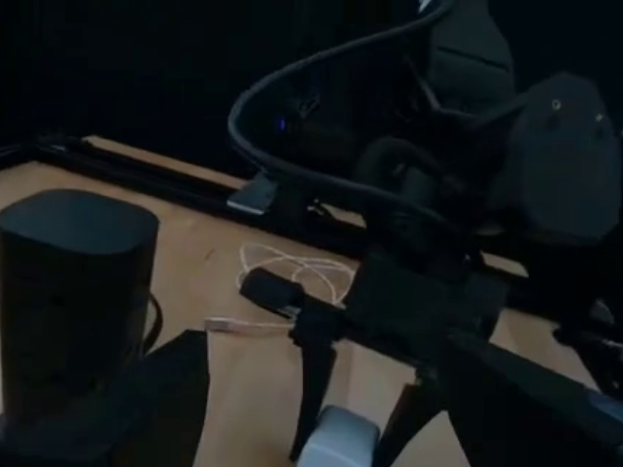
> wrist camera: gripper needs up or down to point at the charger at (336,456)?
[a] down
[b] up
a
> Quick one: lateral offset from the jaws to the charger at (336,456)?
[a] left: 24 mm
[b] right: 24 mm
b
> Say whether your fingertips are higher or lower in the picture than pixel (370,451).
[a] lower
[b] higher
b
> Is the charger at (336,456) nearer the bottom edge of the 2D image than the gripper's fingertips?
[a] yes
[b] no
a
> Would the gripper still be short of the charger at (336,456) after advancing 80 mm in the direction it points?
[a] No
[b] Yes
b
